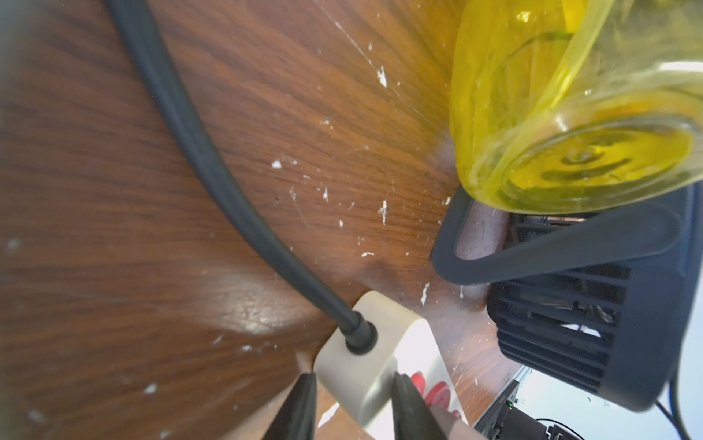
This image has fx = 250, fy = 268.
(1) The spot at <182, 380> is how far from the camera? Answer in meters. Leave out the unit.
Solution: 0.073
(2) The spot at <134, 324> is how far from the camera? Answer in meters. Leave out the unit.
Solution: 0.063
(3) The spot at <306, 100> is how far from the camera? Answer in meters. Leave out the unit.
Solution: 0.081
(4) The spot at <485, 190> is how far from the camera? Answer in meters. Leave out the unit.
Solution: 0.107
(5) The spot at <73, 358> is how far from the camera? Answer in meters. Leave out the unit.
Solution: 0.056
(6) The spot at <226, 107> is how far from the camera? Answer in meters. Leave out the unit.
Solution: 0.067
